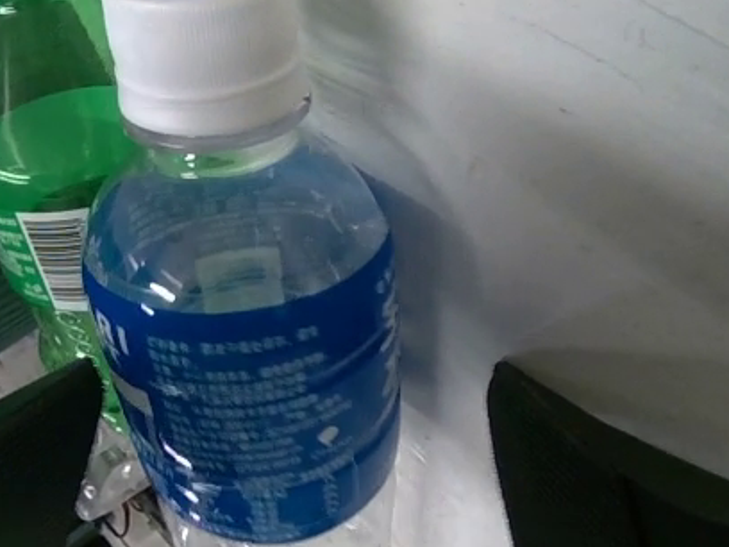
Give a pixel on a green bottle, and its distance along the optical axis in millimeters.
column 38, row 154, 144 mm

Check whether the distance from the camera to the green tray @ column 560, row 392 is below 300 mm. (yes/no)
No green tray in view, so I can't say.

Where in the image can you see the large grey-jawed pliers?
I can't see the large grey-jawed pliers here.

